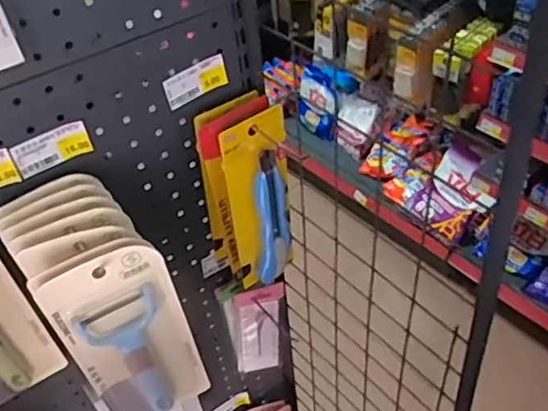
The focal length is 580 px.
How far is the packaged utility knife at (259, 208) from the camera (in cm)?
57.7
